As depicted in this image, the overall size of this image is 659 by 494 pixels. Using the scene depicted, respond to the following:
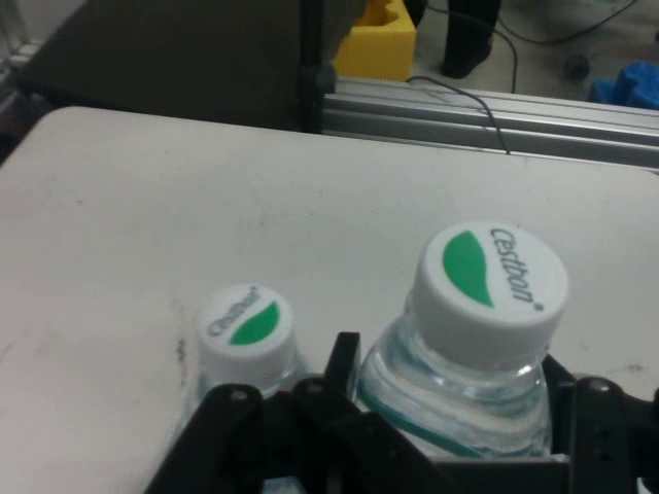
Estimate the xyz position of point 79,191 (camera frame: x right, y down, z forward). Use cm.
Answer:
(-20.7, -4.5, 52.0)

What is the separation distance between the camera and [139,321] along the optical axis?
1.403 ft

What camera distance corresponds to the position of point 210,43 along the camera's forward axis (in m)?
0.74

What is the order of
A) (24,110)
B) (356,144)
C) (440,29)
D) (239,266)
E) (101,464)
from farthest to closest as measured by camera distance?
(440,29) > (24,110) > (356,144) > (239,266) > (101,464)

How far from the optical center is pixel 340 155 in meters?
0.57

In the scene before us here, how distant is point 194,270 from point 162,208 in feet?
0.25

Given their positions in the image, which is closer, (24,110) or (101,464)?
(101,464)

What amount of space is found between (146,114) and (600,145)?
20.49 inches

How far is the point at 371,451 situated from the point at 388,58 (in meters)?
0.76

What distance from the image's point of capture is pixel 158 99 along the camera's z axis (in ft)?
2.18

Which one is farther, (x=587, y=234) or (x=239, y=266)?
(x=587, y=234)

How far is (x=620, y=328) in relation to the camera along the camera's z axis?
1.436 ft

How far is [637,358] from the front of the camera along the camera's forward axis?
0.42 meters

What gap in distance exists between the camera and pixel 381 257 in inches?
18.78

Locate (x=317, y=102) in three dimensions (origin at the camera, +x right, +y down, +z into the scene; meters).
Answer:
(-0.013, -0.146, 0.631)

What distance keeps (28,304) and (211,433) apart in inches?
14.55

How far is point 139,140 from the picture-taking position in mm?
574
